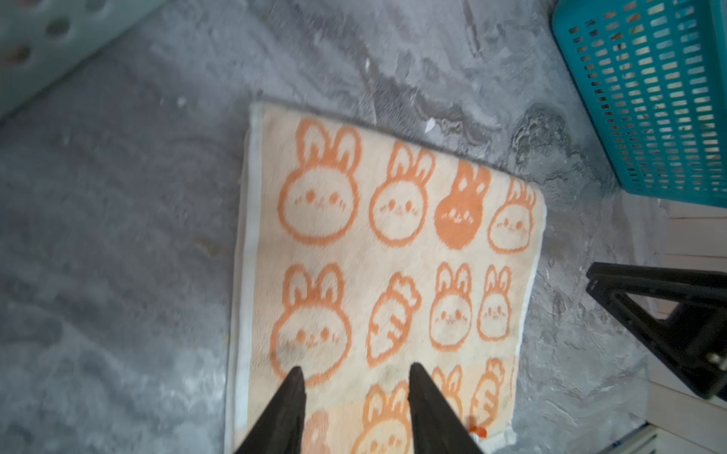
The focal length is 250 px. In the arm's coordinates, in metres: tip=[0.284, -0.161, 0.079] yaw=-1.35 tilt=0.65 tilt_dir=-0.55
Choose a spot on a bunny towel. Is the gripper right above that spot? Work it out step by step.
Bunny towel: at (390, 238)
Spot straight below the gripper: (302, 324)
Gap right in the picture ≈ 0.061 m
Gap up in the picture ≈ 0.046 m
Picture right, in the arm's axes = (cos(yaw), sin(yaw)) = (cos(-1.35), sin(-1.35)) = (0.219, -0.976)
Picture up, in the arm's axes = (-sin(yaw), cos(yaw)) = (0.976, 0.219)
Move = gap right × picture right + gap up × picture up = 0.061 × (0.219, -0.976) + 0.046 × (0.976, 0.219) = (0.058, -0.049) m
New position = tip + move = (0.284, -0.161) + (0.058, -0.049) = (0.342, -0.210) m
Length of the move = √(0.058² + (-0.049)²) = 0.076 m
Lined up (within 0.02 m)? 0.076 ≥ 0.02, so no
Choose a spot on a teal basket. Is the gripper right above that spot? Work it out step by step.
Teal basket: at (645, 51)
Spot straight below the gripper: (302, 324)
Gap right in the picture ≈ 0.293 m
Gap up in the picture ≈ 0.201 m
Picture right, in the arm's axes = (cos(yaw), sin(yaw)) = (cos(-1.35), sin(-1.35)) = (0.219, -0.976)
Picture up, in the arm's axes = (-sin(yaw), cos(yaw)) = (0.976, 0.219)
Move = gap right × picture right + gap up × picture up = 0.293 × (0.219, -0.976) + 0.201 × (0.976, 0.219) = (0.260, -0.242) m
New position = tip + move = (0.284, -0.161) + (0.260, -0.242) = (0.544, -0.403) m
Length of the move = √(0.260² + (-0.242)²) = 0.355 m
Lined up (within 0.02 m)? 0.355 ≥ 0.02, so no
